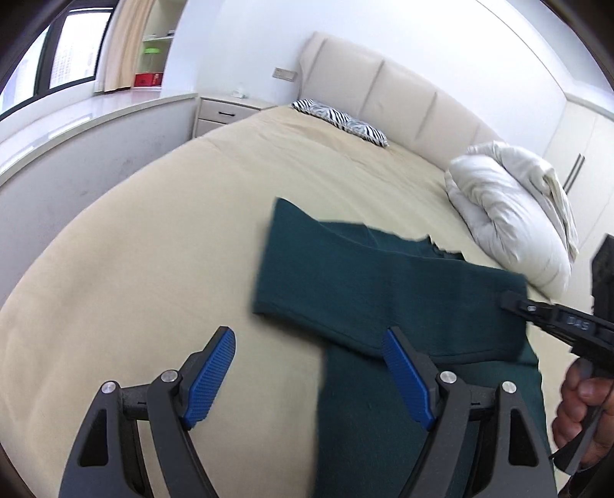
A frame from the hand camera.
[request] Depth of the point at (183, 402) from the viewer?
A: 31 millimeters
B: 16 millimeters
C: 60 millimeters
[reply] C: 60 millimeters
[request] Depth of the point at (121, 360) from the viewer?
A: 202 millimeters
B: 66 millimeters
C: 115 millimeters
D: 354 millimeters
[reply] C: 115 millimeters
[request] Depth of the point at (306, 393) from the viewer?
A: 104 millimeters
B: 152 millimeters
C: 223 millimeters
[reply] B: 152 millimeters
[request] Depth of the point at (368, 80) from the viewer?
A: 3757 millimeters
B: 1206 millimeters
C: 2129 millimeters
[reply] B: 1206 millimeters
